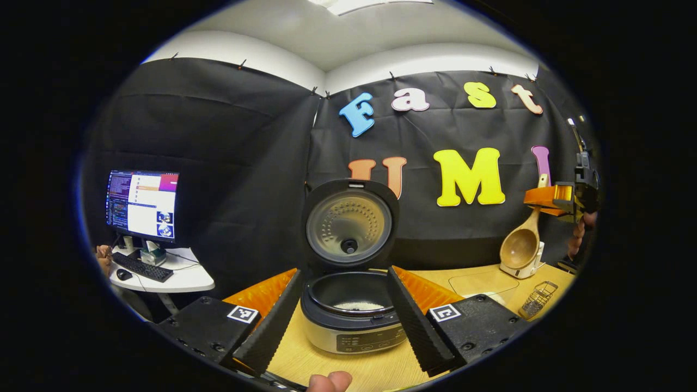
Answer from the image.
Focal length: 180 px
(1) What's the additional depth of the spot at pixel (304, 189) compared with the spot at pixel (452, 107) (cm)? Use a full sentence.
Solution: Along the optical axis, the spot at pixel (304, 189) lies beyond the spot at pixel (452, 107) by 36.9cm.
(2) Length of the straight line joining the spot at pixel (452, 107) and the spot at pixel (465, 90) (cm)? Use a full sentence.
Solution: The vector from the spot at pixel (452, 107) to the spot at pixel (465, 90) has a length of 16.7cm.
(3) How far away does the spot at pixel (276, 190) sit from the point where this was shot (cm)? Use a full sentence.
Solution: The camera is separated from the spot at pixel (276, 190) by 87.5cm.
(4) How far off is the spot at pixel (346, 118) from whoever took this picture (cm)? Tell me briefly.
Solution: The spot at pixel (346, 118) sits 99.4cm from the camera.
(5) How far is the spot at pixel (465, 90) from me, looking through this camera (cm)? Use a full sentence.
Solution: Seen from the camera, the spot at pixel (465, 90) lies at a depth of 57.1cm.
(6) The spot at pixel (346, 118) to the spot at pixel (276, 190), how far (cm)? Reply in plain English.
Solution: Straight-line distance, the spot at pixel (346, 118) to the spot at pixel (276, 190): 65.7cm.
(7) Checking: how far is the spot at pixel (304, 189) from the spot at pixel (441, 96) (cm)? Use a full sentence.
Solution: The vector from the spot at pixel (304, 189) to the spot at pixel (441, 96) has a length of 99.5cm.
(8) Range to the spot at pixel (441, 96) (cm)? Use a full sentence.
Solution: From the viewpoint of this photo, the spot at pixel (441, 96) is 66.2cm away.
